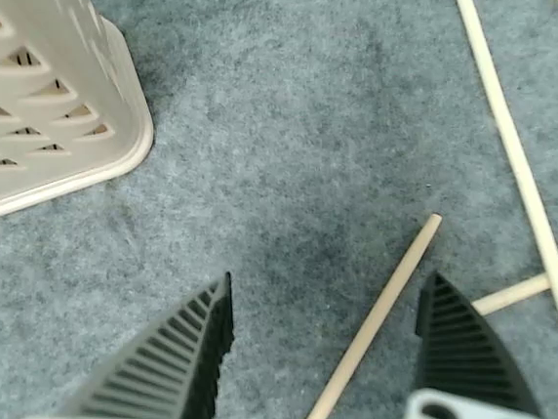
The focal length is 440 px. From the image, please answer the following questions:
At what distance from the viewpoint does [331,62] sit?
0.567 ft

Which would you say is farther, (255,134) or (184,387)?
(255,134)

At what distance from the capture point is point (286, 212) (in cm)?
16.5

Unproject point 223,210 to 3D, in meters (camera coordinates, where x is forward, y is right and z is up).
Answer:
(0.165, -0.021, 0.000)

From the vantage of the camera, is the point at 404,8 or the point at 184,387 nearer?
the point at 184,387

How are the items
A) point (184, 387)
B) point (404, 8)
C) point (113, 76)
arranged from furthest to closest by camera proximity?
1. point (404, 8)
2. point (113, 76)
3. point (184, 387)

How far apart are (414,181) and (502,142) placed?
0.120ft

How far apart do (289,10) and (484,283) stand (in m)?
0.128

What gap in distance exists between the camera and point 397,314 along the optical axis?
16.0 cm

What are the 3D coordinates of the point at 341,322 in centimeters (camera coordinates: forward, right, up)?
(16.0, 2.3, -4.1)

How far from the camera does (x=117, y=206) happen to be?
16.6 centimetres

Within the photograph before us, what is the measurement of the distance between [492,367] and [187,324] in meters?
0.065

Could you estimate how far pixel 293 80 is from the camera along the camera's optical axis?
172mm

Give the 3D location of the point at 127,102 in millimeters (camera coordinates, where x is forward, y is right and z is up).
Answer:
(154, -53, 37)

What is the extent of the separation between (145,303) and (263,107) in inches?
3.37

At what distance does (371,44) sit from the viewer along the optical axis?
173 millimetres

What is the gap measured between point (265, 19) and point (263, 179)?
0.213 ft

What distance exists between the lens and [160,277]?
16.3 cm

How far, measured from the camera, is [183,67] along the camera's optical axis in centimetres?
17.4

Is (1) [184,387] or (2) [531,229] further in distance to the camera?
(2) [531,229]

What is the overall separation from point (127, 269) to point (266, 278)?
2.03 inches

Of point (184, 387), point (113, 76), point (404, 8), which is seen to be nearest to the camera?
point (184, 387)

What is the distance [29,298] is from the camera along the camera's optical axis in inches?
6.39
